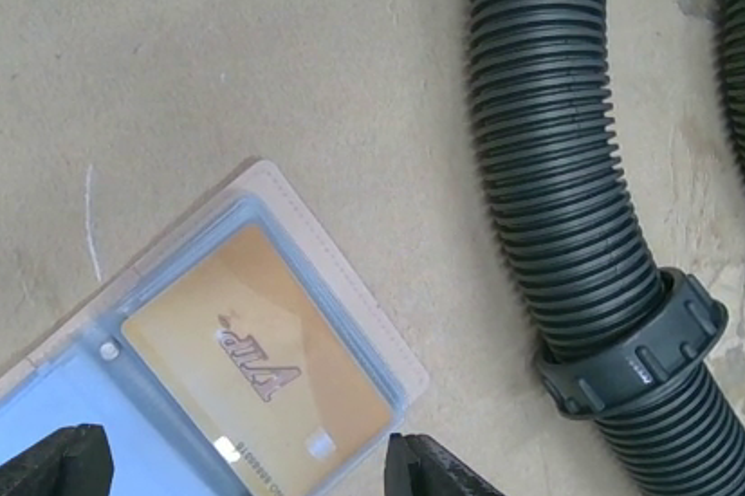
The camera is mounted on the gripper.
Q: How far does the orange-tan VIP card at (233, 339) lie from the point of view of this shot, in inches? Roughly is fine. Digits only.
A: 10
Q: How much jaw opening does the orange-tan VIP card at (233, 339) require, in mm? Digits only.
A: 56
